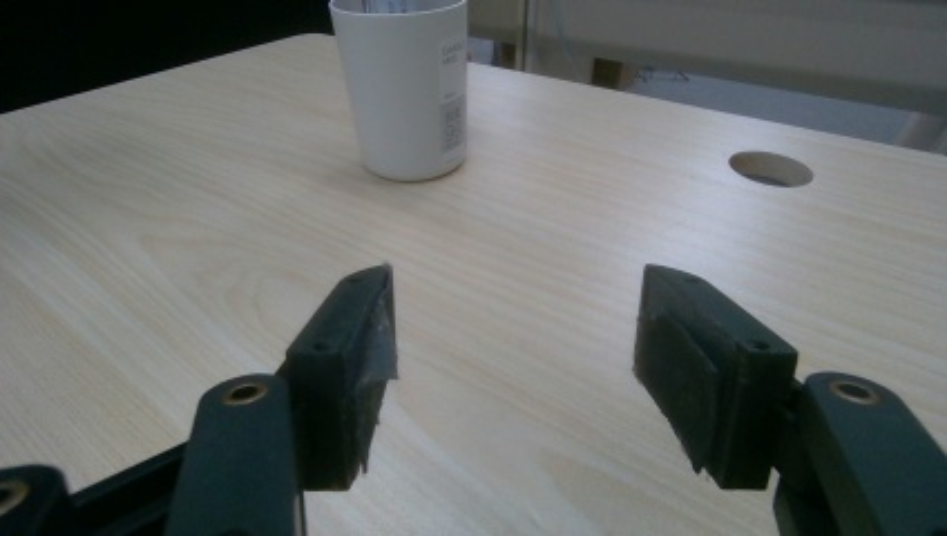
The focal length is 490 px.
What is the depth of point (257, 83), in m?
0.455
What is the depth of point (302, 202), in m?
0.288
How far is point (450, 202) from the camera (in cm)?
28.4
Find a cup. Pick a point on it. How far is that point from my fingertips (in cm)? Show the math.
Where the fingertips would meet: at (511, 296), depth ≈ 11.2 cm
Cup: at (400, 85), depth ≈ 26.0 cm
Ahead = object depth − fingertip depth = 26.0 − 11.2 = 14.8 cm
Right of the fingertips ≈ -4.7 cm
Down from the fingertips ≈ -10.4 cm
Distance = √(ahead² + right² + down²) = √(14.8² + (-4.7)² + (-10.4)²) = 18.7 cm
